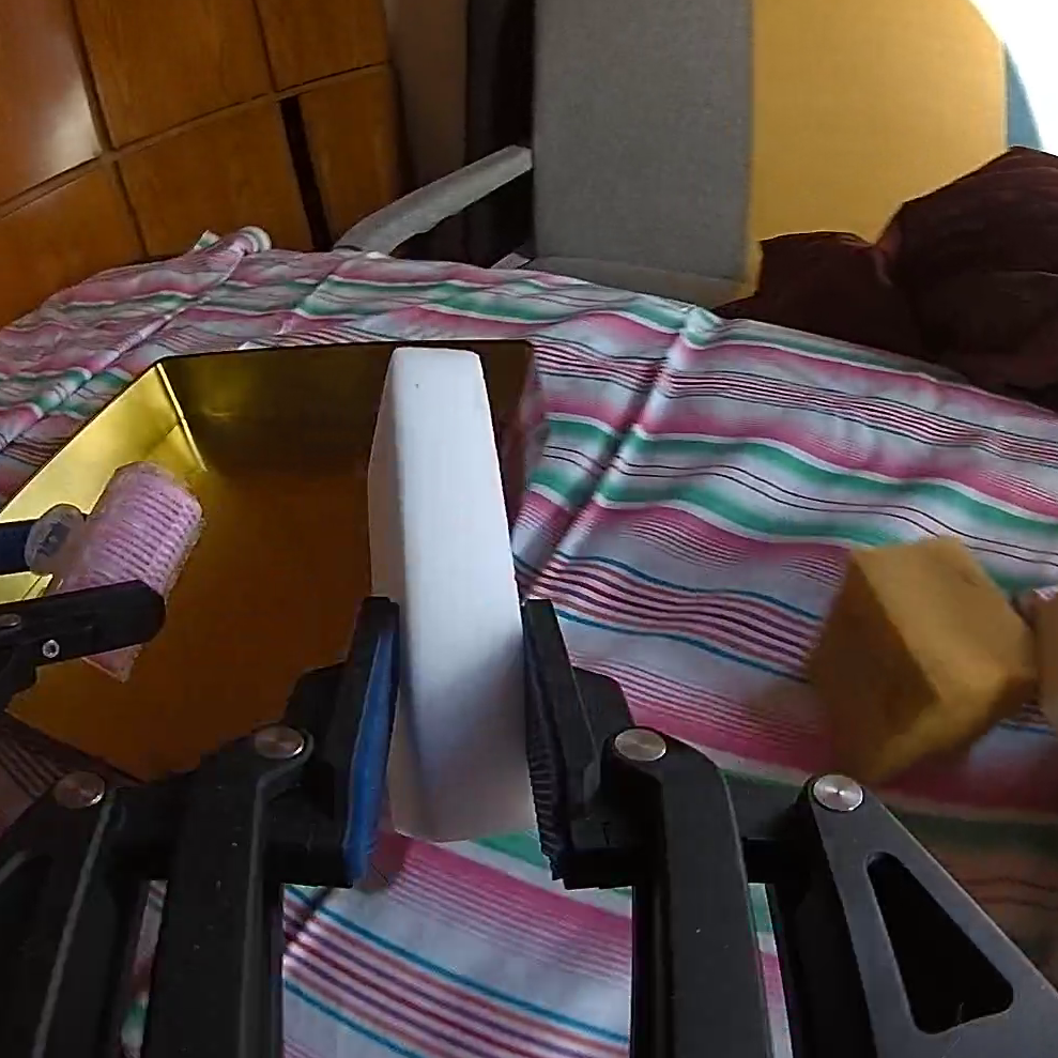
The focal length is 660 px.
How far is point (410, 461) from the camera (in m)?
0.128
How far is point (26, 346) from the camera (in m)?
0.692
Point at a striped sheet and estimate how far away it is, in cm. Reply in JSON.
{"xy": [722, 459], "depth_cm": 31.9}
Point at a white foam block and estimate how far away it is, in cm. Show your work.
Position in the image: (445, 547)
Endpoints: (387, 598), (516, 588)
Apparent size = sqrt((516 - 387)**2 + (598 - 588)**2) = 129 px
Actual size ~ 2.3 cm
Distance from the camera = focal length * actual size / apparent size = 660 * 2.3 / 129 = 11.8 cm
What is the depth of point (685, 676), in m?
0.229
